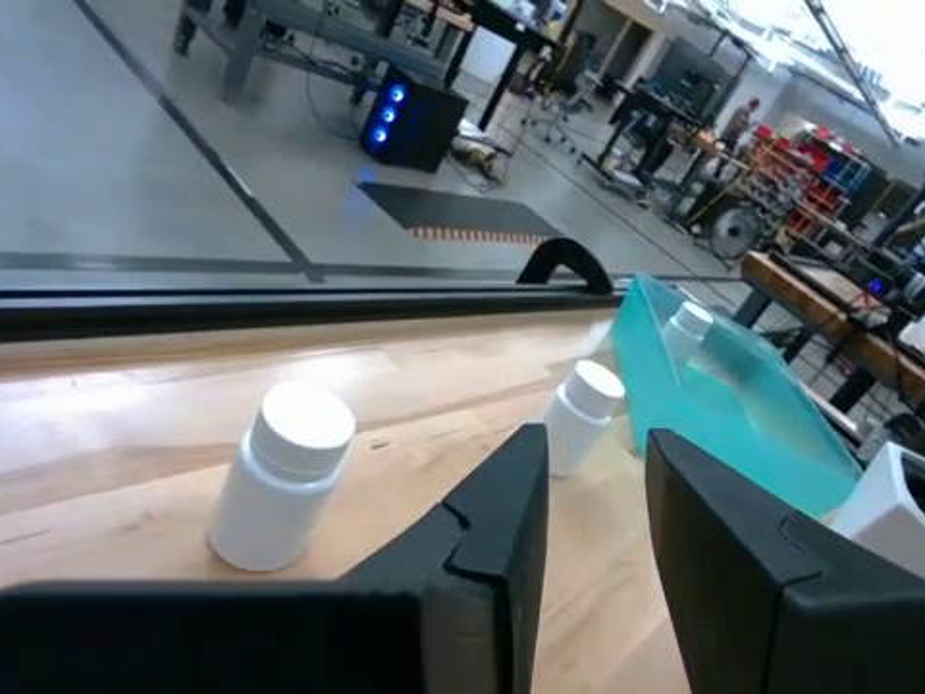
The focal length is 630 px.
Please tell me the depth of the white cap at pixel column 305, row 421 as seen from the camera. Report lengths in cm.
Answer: The white cap at pixel column 305, row 421 sits about 23 centimeters away.
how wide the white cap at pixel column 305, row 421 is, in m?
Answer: About 0.03 meters.
